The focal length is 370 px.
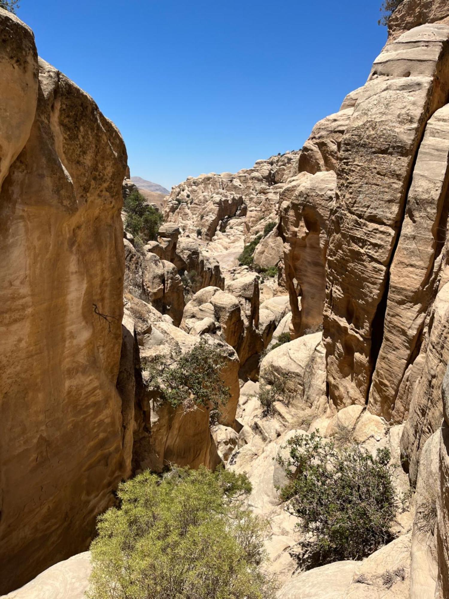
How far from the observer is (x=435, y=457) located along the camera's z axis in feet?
15.1

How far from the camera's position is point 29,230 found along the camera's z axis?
5316 millimetres

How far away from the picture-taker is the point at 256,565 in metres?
5.84

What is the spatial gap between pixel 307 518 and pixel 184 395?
17.6 ft

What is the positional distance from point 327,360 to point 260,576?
26.4 feet

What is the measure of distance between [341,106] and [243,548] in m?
15.1

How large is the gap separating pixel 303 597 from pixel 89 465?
184 inches

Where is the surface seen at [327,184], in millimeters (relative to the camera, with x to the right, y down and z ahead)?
(3760, -4209, 13570)

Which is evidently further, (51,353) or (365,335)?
(365,335)

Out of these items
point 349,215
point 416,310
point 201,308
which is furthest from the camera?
point 201,308

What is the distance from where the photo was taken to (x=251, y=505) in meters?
8.95

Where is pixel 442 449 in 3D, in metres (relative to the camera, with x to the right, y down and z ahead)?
(2.14, 1.47, 3.64)

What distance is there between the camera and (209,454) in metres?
13.6

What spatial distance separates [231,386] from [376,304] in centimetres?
856

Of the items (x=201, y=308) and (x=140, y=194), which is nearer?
(x=201, y=308)

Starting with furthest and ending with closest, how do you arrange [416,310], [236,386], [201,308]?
[201,308] > [236,386] > [416,310]

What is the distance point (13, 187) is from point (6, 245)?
0.80 m

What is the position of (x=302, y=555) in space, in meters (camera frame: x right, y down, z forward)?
(1.40, 4.57, 6.64)

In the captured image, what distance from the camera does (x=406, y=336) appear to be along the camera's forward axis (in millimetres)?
8758

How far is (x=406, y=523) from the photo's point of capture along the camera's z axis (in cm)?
595

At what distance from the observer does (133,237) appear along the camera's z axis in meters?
22.8

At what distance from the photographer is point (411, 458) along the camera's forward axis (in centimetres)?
661

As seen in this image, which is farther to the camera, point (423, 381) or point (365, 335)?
point (365, 335)
